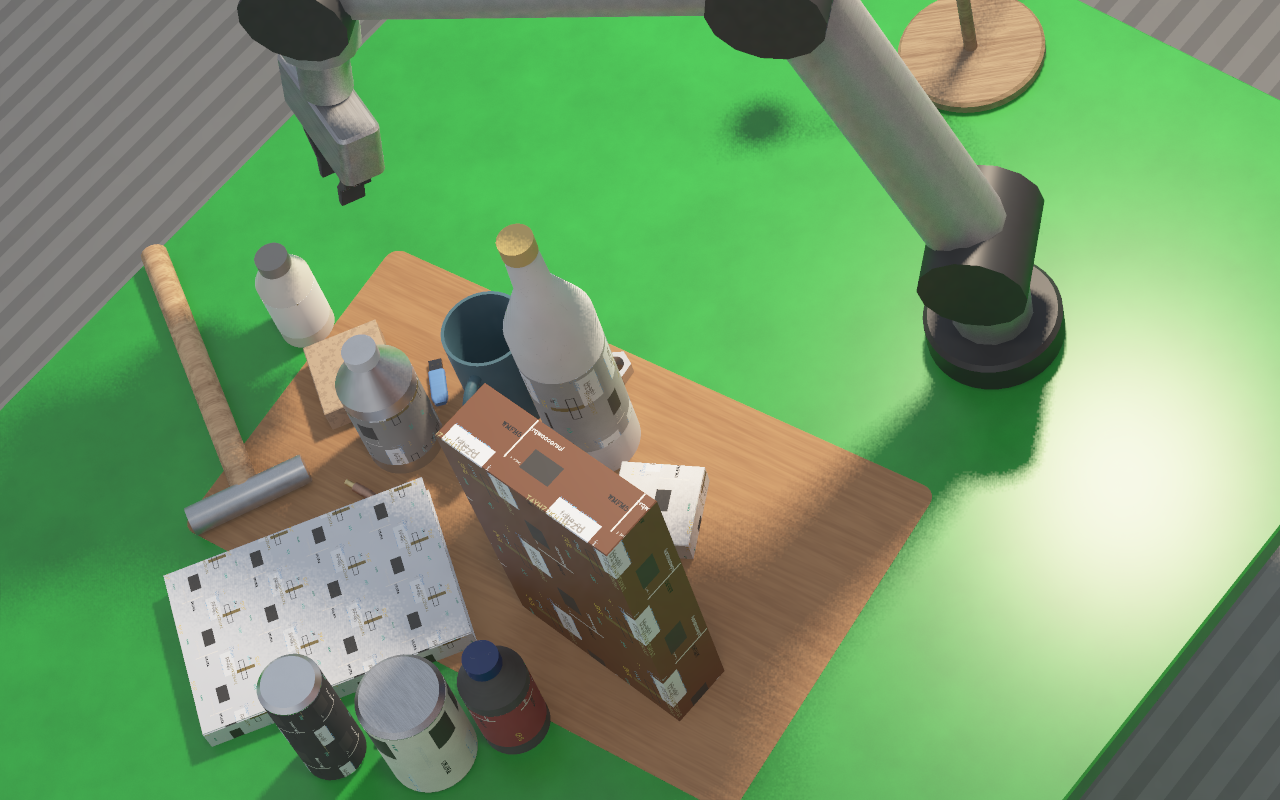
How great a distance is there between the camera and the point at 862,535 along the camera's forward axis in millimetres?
2303

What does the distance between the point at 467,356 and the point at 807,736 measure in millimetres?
465

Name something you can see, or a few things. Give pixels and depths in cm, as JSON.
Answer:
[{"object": "book", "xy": [318, 604], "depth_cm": 234.7}, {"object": "bottle", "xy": [502, 697], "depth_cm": 218.9}]

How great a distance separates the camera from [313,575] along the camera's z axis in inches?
93.03

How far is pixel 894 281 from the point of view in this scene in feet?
7.967

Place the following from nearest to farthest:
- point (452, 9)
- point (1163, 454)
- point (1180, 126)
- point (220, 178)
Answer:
point (452, 9), point (1163, 454), point (1180, 126), point (220, 178)

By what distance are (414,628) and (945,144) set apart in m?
0.595

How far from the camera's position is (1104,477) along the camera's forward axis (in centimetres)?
228.6

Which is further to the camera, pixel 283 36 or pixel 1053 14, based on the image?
pixel 1053 14

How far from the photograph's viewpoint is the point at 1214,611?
2.206m

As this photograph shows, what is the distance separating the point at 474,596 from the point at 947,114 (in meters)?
0.614

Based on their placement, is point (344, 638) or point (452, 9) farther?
point (344, 638)

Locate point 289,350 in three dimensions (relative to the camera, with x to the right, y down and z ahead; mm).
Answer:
(-316, -45, 2521)

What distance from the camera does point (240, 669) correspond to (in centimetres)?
232.9

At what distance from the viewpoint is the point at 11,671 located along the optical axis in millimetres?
2402

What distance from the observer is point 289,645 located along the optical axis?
2332 mm

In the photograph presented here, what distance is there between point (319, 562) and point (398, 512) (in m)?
0.079

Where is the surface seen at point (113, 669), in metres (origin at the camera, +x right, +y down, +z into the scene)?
(-0.449, 0.230, 2.382)
